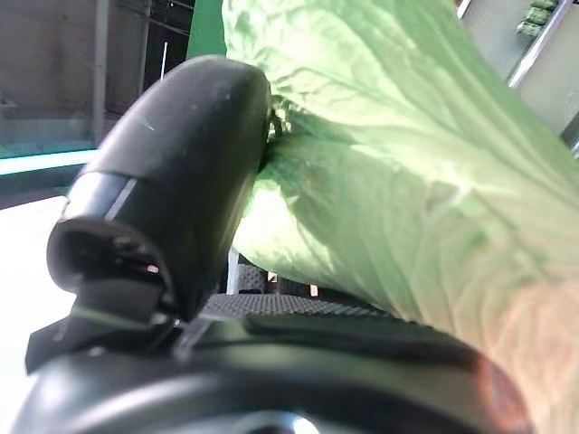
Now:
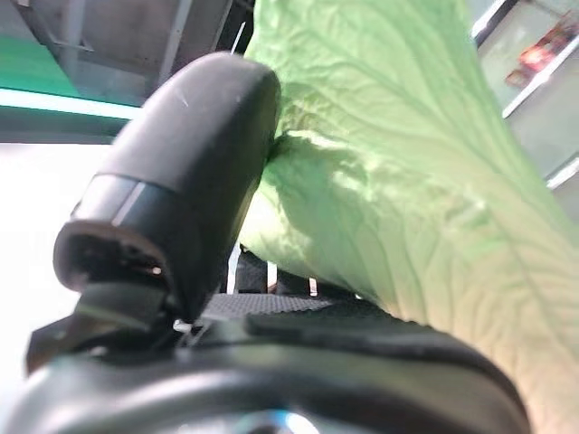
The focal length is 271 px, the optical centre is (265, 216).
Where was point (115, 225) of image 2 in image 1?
moved
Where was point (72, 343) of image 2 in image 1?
on the gripper
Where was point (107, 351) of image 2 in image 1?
on the gripper
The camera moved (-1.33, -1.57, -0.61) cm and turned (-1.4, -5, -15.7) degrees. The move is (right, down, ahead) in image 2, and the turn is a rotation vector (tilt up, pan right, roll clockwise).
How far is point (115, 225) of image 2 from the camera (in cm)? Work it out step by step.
In image 1: it moved, so can't triangulate
Depth by eye ≈ 5.0 cm
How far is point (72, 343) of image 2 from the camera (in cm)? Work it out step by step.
In image 1: it moves with the camera, so can't triangulate
Depth by eye ≈ 5.0 cm
